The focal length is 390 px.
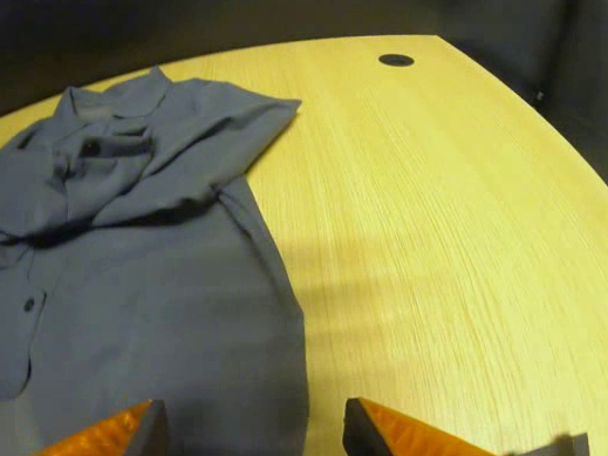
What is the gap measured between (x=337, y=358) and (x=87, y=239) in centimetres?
25.1

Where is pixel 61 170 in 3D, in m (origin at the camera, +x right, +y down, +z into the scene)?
(-0.202, -0.059, 0.266)

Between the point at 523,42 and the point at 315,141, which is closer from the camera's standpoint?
the point at 315,141

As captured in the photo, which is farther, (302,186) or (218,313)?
(302,186)

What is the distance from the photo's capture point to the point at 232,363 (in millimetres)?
218

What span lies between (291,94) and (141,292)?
35.1cm

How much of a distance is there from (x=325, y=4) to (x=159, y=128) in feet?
1.29

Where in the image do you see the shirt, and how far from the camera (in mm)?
(98, 308), 253 mm

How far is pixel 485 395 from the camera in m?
0.19

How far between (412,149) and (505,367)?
0.817ft

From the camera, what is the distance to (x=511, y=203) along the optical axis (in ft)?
1.00

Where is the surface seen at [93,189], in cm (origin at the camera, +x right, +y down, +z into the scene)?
(-18.4, -4.2, 29.2)

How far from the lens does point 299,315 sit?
23.6 cm

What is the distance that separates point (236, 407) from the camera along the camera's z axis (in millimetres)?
197

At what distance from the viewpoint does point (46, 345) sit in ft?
0.75

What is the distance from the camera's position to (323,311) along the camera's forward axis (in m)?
0.25

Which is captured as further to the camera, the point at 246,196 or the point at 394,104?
the point at 394,104

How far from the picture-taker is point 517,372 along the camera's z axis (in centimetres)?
20.2
